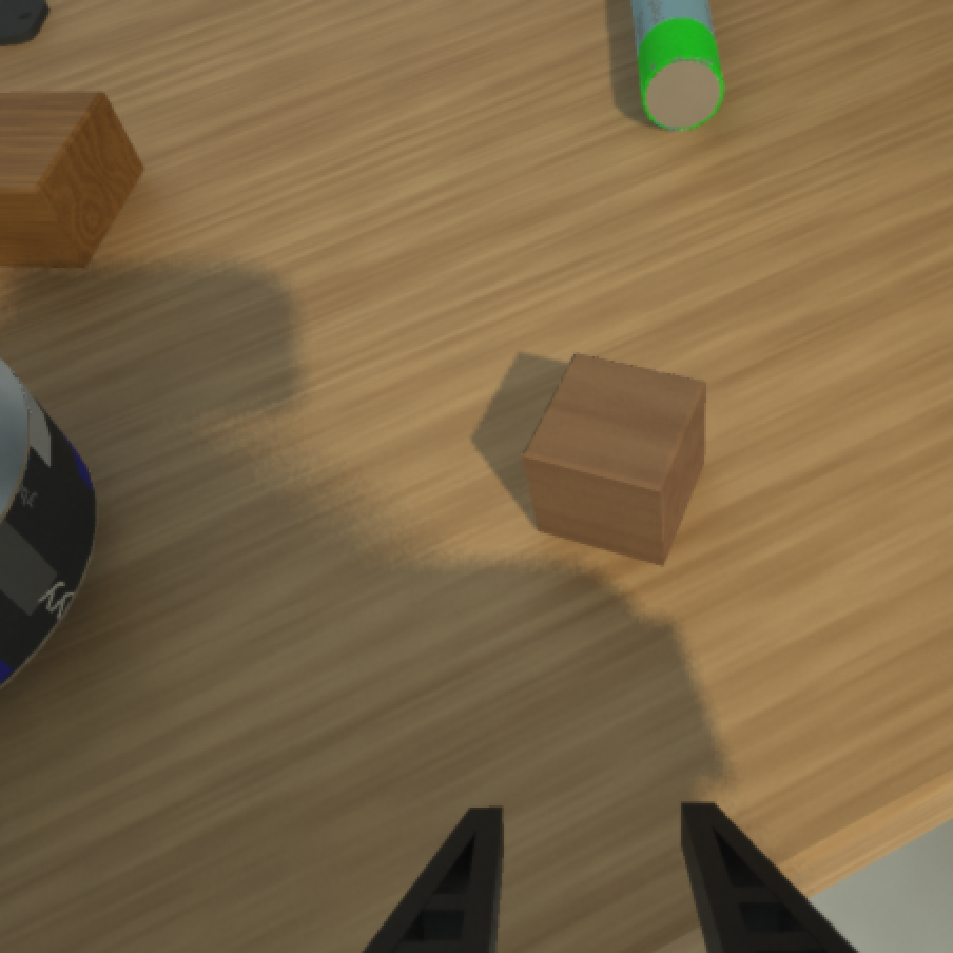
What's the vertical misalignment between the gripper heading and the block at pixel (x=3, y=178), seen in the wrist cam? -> Up: 8.8 cm
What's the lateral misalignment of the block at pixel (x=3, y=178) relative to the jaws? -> Left: 13.6 cm
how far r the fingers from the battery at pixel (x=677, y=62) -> 20.2 cm
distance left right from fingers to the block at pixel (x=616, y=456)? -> Right: 0.7 cm
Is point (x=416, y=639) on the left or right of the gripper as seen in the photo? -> Left
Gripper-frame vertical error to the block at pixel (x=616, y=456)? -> Up: 3.2 cm
